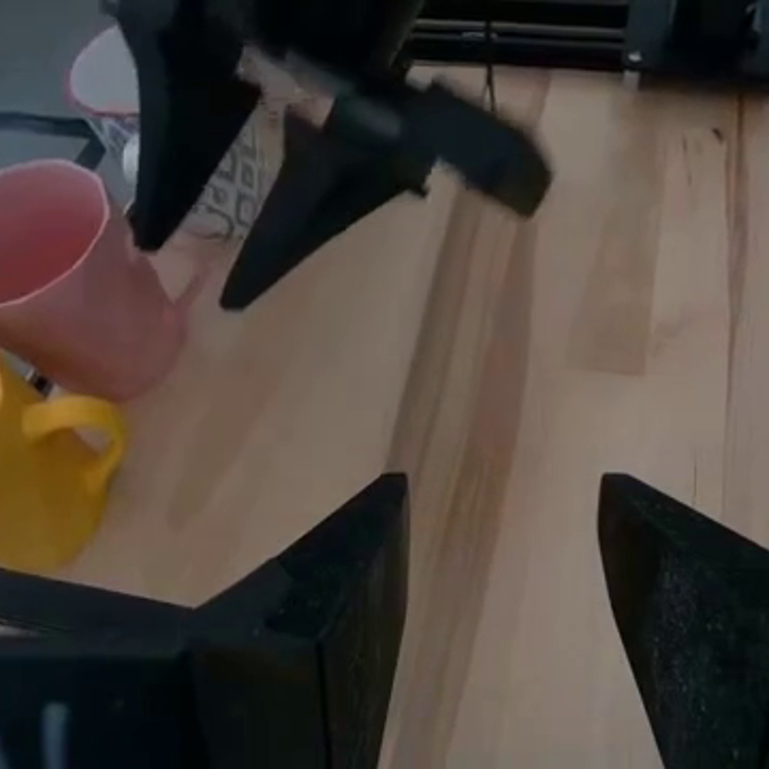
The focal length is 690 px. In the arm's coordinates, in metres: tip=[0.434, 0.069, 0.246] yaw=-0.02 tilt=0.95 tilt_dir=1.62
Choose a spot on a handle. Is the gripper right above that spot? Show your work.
Handle: pixel (71, 413)
Going straight down, the gripper lands at: (534, 741)
Offset right in the image ≈ -0.175 m
Offset up in the image ≈ 0.104 m
Image right, in the arm's axes = (cos(yaw), sin(yaw)) = (cos(-0.02), sin(-0.02)) = (1.000, -0.020)
Image up, in the arm's axes = (-sin(yaw), cos(yaw)) = (0.020, 1.000)
Move = offset right × image right + offset up × image up = -0.175 × (1.000, -0.020) + 0.104 × (0.020, 1.000) = (-0.173, 0.107) m
Goal = tip + move = (0.434, 0.069) + (-0.173, 0.107) = (0.261, 0.176) m
Distance to move = √((-0.173)² + 0.107²) = 0.203 m
Lined up (within 0.02 m)? 0.203 ≥ 0.02, so no
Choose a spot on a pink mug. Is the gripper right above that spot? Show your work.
Pink mug: pixel (33, 265)
Going straight down, the gripper lands at: (534, 741)
Offset right in the image ≈ -0.237 m
Offset up in the image ≈ 0.204 m
Image right, in the arm's axes = (cos(yaw), sin(yaw)) = (cos(-0.02), sin(-0.02)) = (1.000, -0.020)
Image up, in the arm's axes = (-sin(yaw), cos(yaw)) = (0.020, 1.000)
Move = offset right × image right + offset up × image up = -0.237 × (1.000, -0.020) + 0.204 × (0.020, 1.000) = (-0.233, 0.209) m
Goal = tip + move = (0.434, 0.069) + (-0.233, 0.209) = (0.201, 0.278) m
Distance to move = √((-0.233)² + 0.209²) = 0.313 m
Lined up (within 0.02 m)? 0.313 ≥ 0.02, so no
